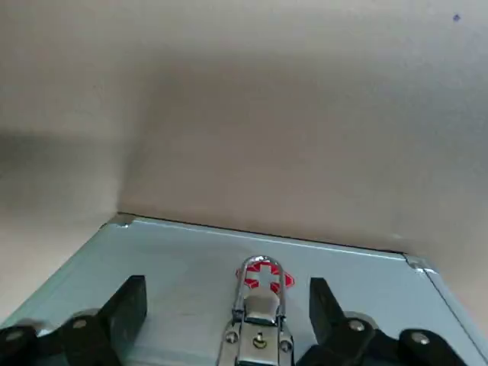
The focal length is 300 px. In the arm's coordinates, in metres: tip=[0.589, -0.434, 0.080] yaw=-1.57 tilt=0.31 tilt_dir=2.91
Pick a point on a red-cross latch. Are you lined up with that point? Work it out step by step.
Red-cross latch: pixel (260, 287)
Going straight down, the gripper lands at: (243, 211)
Error right in the image ≈ 0.016 m
Error up in the image ≈ -0.008 m
Image right, in the arm's axes = (cos(yaw), sin(yaw)) = (cos(-1.57), sin(-1.57)) = (0.001, -1.000)
Image up, in the arm's axes = (-sin(yaw), cos(yaw)) = (1.000, 0.001)
Move = error right × image right + error up × image up = 0.016 × (0.001, -1.000) + (-0.008) × (1.000, 0.001) = (-0.008, -0.016) m
Target = tip + move = (0.589, -0.434) + (-0.008, -0.016) = (0.581, -0.450) m
Distance to move = √((-0.008)² + (-0.016)²) = 0.018 m
Lined up (within 0.02 m)? 0.018 < 0.02, so yes
